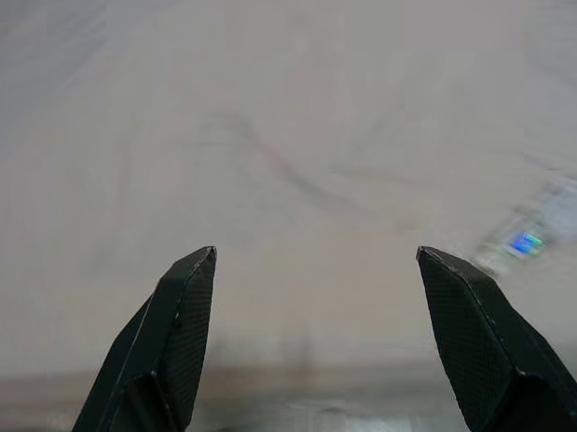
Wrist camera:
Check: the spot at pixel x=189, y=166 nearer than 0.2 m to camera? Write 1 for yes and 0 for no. 0
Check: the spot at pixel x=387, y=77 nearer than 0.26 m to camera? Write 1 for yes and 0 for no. 0
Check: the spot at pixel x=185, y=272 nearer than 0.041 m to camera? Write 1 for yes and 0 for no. 0
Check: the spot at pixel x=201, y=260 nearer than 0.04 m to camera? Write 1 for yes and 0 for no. 0
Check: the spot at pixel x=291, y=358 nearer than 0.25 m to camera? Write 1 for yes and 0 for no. 0
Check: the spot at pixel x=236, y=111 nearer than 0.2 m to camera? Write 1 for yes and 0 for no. 0
